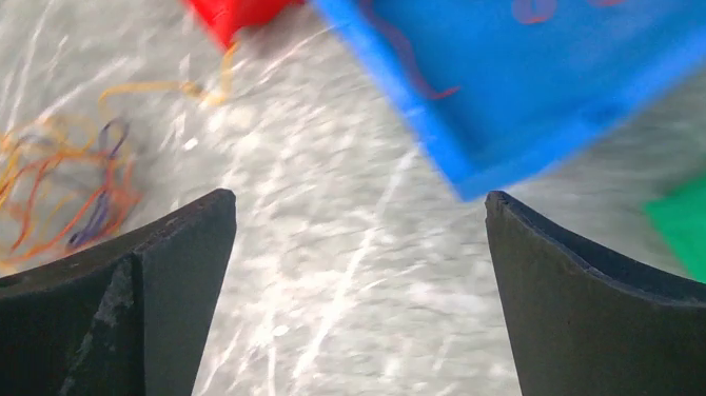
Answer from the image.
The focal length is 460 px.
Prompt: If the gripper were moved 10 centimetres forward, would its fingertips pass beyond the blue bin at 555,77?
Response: No.

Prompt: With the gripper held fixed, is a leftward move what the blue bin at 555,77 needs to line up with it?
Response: Yes.

